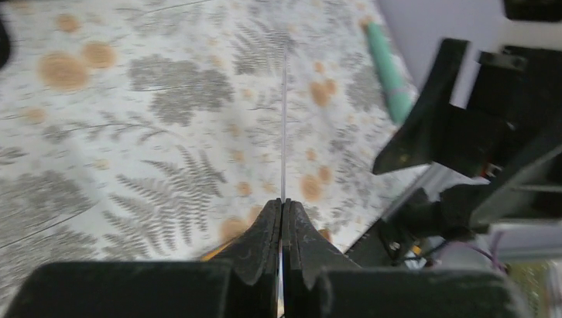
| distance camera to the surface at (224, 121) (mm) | 423 |
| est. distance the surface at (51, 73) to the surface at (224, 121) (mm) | 183 |
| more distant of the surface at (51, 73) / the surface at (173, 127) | surface at (173, 127) |
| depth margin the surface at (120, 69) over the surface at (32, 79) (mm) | 54 |
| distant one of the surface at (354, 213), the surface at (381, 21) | surface at (381, 21) |
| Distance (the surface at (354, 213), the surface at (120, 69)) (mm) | 384 |
